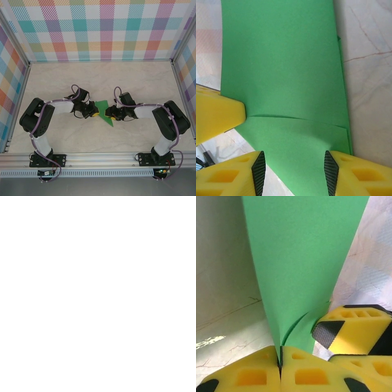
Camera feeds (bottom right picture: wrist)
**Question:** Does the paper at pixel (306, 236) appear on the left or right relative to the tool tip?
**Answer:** right

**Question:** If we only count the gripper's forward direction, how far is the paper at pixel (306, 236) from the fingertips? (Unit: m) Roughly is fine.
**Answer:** 0.03

